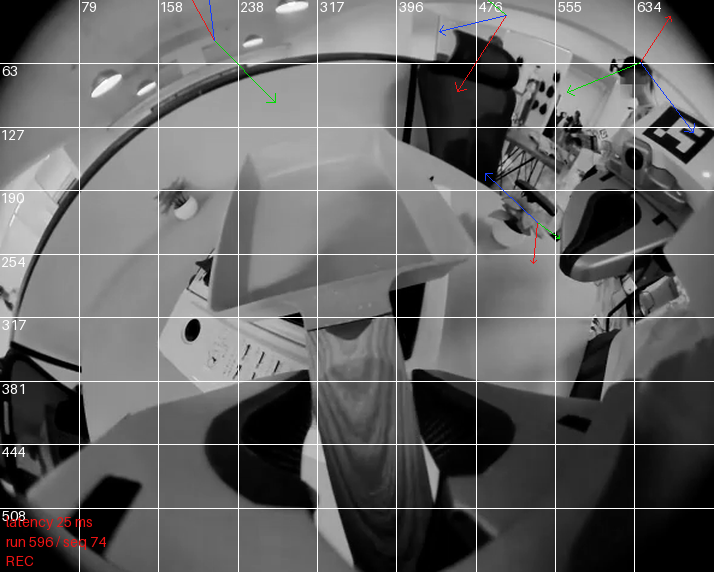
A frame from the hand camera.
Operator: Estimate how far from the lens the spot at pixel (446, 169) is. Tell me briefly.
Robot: About 38.2cm.
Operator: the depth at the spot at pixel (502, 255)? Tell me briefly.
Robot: Looks like 25.6cm.
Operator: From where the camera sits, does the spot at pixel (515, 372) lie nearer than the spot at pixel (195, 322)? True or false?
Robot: False.
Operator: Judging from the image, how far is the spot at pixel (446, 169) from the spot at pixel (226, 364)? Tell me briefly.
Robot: About 55.2cm.
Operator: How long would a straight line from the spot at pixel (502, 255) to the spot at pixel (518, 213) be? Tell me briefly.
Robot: Close to 7.4cm.
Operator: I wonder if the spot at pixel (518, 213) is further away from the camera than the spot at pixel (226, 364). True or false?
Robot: True.
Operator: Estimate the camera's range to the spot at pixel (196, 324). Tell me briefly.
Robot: About 13.5cm.
